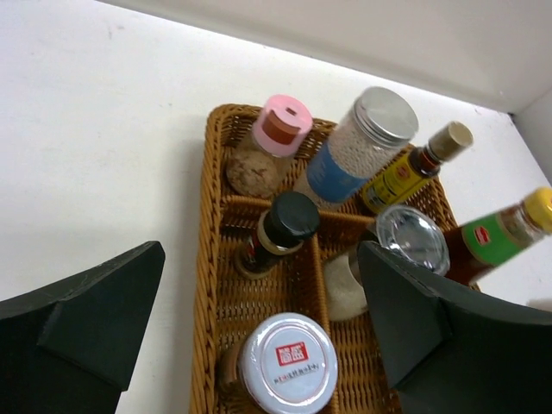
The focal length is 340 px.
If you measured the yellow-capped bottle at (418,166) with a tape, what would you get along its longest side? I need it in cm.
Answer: 13.7 cm
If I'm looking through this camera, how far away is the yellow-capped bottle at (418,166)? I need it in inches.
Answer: 13.1 in
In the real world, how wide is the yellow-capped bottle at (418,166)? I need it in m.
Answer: 0.036 m
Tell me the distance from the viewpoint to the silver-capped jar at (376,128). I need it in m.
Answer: 0.271 m
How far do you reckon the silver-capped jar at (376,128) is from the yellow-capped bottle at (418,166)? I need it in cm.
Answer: 9.0 cm
